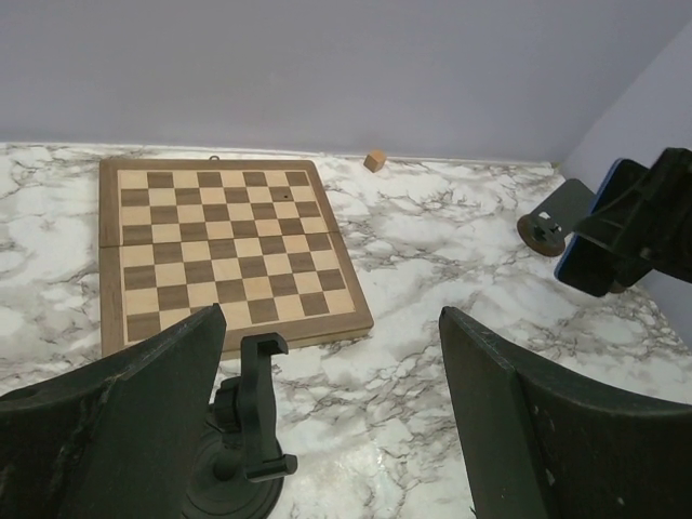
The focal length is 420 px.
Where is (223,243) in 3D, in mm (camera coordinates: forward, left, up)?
(514, 152, 25)

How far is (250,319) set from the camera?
1.534 ft

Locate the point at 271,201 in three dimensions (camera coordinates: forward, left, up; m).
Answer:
(0.578, 0.105, 0.086)

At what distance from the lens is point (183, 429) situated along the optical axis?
0.373 ft

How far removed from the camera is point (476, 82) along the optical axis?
684mm

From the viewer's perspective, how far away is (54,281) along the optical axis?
0.45 meters

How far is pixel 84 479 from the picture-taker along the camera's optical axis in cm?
7.2

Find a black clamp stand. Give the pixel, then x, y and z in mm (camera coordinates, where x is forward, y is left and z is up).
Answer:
(254, 434), at (223, 50, -89)

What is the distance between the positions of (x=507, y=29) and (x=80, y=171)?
0.63 metres

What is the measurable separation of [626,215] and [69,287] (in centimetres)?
57.4

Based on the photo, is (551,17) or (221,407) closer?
(221,407)

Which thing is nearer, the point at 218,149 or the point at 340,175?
the point at 218,149

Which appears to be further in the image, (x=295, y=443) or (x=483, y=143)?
(x=483, y=143)

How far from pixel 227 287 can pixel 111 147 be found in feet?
0.94

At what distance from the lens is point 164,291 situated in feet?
1.50

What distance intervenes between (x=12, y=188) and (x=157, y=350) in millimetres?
549

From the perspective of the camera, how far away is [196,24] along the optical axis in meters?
0.50

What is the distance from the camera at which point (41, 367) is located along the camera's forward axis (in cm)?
40.1
